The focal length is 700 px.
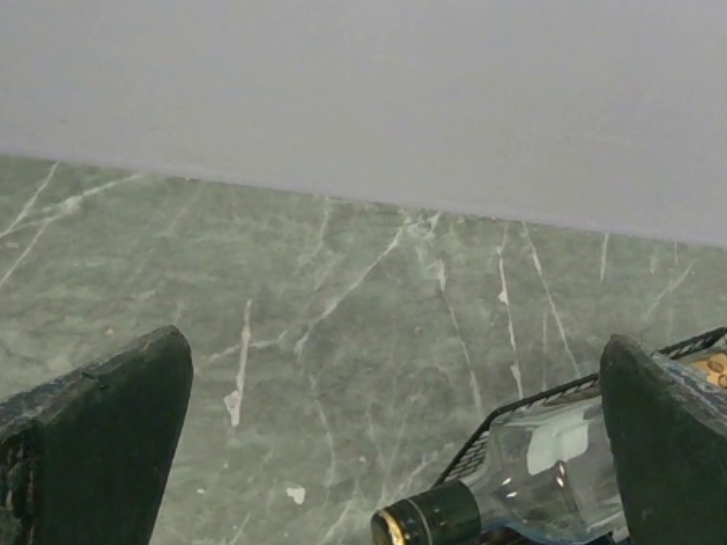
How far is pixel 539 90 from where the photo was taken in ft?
1.840

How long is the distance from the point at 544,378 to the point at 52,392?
0.516 meters

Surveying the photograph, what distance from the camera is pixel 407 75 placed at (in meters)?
0.548

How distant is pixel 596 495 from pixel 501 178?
355mm

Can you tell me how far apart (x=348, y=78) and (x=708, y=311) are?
0.413 meters

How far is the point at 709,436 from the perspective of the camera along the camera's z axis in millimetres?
89

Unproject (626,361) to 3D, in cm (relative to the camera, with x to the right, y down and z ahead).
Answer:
(4.9, 1.7, 12.6)

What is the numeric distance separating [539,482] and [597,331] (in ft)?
1.018

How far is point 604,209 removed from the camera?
674 mm

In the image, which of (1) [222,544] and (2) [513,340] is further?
(2) [513,340]

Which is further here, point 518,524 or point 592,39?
point 592,39

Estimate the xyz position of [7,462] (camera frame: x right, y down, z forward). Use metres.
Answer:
(-0.043, 0.023, 0.088)

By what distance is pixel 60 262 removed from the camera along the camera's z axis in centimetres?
54.8

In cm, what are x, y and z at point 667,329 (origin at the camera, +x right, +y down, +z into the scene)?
(28.7, 5.4, 63.9)

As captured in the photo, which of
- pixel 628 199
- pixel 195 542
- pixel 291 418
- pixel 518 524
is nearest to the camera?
pixel 518 524

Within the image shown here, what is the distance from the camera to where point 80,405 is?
106mm

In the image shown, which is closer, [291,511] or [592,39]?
[291,511]

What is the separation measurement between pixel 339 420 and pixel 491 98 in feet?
0.928

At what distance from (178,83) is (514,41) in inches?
10.25

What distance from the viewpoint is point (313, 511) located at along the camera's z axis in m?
0.482

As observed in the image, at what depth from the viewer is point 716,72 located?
546 mm

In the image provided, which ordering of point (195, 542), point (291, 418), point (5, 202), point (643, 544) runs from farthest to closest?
point (5, 202) → point (291, 418) → point (195, 542) → point (643, 544)

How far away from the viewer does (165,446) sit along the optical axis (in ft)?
0.460
